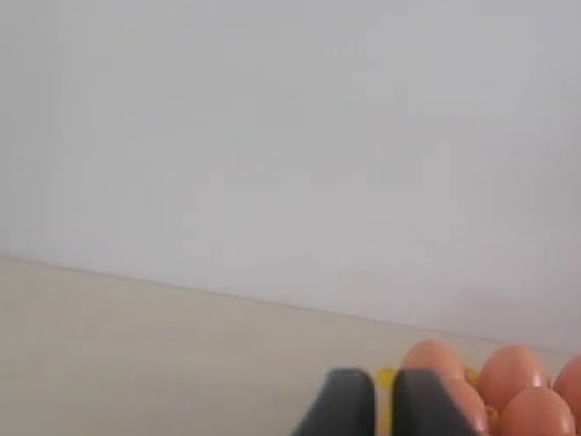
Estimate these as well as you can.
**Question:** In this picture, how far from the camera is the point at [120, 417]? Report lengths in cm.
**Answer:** About 52.5 cm

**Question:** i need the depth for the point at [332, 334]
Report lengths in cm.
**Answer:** About 67.7 cm

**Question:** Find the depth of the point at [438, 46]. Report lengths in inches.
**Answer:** About 24.4 in

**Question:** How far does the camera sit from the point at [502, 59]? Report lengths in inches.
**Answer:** About 24.2 in

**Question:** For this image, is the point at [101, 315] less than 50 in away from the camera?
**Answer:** Yes

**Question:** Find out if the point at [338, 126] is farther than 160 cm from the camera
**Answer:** No

